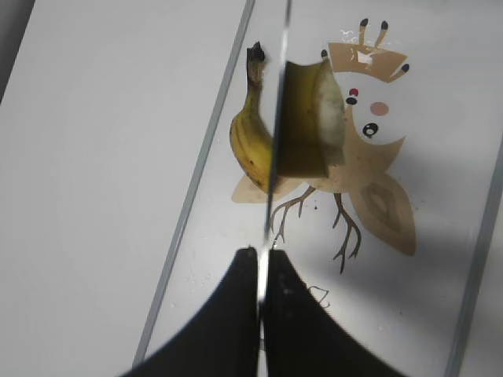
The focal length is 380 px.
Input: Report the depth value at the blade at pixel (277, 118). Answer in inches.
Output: approximately 12.3 inches
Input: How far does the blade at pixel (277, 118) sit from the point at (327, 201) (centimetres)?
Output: approximately 7.9 centimetres
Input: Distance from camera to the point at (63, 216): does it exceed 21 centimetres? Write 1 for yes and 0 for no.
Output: 1
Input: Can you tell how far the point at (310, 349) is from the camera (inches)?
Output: approximately 2.7 inches
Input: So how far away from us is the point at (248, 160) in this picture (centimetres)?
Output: approximately 28.5 centimetres
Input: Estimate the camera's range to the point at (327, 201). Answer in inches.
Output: approximately 11.5 inches
